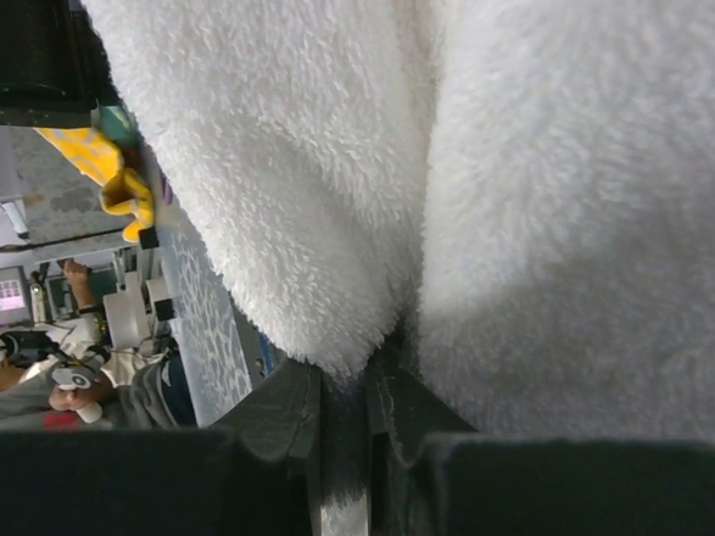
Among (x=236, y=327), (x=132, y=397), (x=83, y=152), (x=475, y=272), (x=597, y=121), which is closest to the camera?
(x=597, y=121)

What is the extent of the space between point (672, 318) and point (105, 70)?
33.2 cm

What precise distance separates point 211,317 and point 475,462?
0.469 meters

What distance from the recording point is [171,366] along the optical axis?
3.011 feet

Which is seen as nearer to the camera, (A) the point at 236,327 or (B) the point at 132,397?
(A) the point at 236,327

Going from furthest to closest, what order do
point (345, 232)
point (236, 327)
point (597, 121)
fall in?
point (236, 327), point (345, 232), point (597, 121)

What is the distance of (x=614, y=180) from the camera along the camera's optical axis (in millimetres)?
75

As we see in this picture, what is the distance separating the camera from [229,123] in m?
0.109

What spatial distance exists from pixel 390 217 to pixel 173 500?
92mm

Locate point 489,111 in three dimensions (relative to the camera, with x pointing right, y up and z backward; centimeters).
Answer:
(2.2, 2.6, -8.8)

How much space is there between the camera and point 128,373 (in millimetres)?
1085

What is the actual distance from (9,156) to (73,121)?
76.91 inches

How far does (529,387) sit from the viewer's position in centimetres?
9.5

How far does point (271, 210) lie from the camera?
111mm

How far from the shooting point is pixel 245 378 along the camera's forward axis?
1.314 feet

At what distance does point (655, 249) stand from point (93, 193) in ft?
7.024

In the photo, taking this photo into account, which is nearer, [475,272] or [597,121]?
[597,121]

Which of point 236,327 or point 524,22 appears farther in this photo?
point 236,327

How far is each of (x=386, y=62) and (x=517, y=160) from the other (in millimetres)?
42

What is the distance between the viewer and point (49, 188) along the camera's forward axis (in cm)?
191.1

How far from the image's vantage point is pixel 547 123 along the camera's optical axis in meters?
0.081

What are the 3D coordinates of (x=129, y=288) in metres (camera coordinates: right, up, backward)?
(-0.427, -0.038, -0.981)

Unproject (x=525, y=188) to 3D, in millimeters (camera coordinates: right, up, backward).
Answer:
(27, 13, -86)
